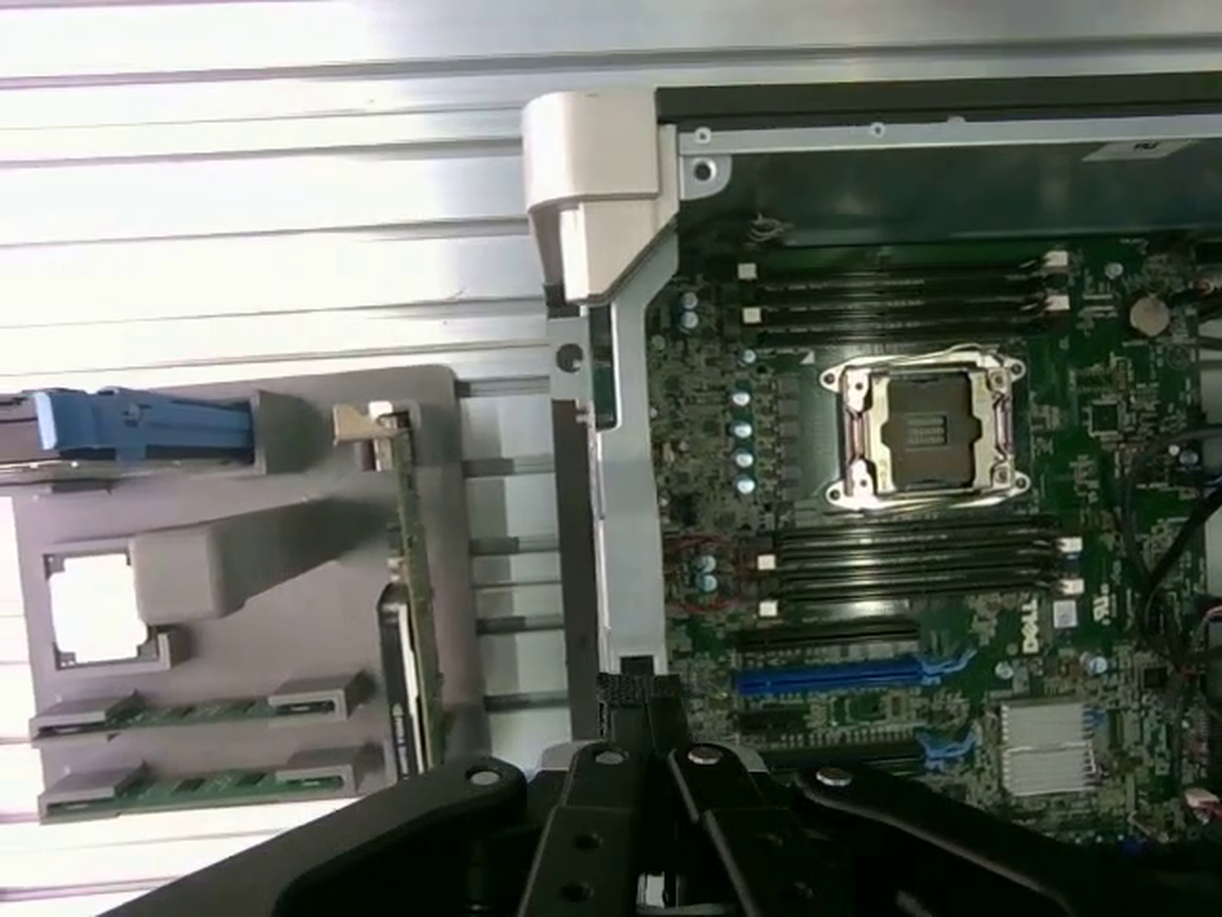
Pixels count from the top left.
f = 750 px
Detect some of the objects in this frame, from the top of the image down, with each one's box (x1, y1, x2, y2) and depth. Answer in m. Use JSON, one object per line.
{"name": "green computer motherboard", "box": [647, 239, 1209, 841], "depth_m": 0.360}
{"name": "green expansion card", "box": [332, 405, 447, 779], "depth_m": 0.297}

